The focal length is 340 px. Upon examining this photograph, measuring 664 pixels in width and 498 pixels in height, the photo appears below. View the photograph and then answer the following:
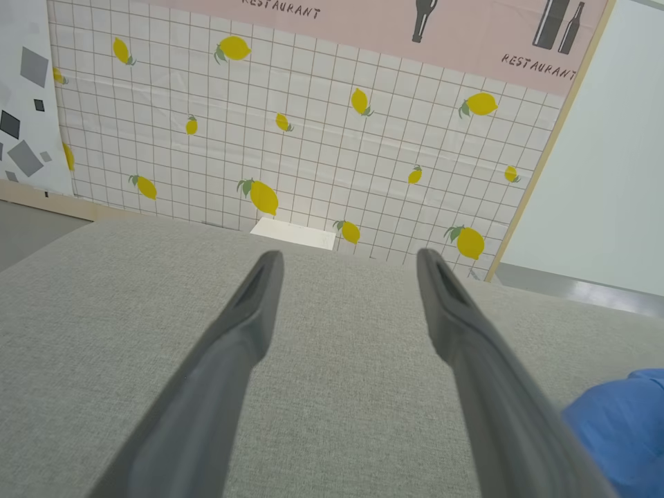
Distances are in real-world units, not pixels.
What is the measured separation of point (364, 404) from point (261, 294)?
0.609 ft

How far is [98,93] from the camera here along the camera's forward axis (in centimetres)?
83.2

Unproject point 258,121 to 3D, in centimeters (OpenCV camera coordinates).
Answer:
(-18.4, -32.0, 82.9)

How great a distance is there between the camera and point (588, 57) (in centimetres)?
69.4

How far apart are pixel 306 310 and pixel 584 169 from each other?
1034mm

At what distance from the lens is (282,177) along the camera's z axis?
0.894 metres

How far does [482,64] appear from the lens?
28.48 inches

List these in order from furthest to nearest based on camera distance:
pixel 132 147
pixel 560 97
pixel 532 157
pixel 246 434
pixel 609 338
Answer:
pixel 132 147, pixel 532 157, pixel 560 97, pixel 609 338, pixel 246 434

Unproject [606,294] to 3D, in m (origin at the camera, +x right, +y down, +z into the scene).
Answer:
(0.960, 0.159, 1.148)

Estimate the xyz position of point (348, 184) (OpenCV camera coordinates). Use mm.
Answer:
(42, -173, 885)

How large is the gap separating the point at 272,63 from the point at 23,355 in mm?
735

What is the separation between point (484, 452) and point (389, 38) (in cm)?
83.0

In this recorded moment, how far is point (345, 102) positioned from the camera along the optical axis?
0.788 meters

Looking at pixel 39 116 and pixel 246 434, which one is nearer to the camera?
pixel 246 434

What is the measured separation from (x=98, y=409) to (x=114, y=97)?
889mm

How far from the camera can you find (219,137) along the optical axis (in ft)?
2.816

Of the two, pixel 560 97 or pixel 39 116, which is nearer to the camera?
pixel 560 97

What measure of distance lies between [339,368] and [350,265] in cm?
17.5

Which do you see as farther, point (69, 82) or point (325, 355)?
point (69, 82)

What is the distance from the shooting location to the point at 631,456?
0.705 feet

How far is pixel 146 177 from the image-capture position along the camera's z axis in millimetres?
936

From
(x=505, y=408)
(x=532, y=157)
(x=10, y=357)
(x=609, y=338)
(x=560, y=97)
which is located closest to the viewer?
(x=505, y=408)

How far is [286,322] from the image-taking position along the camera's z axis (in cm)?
29.9
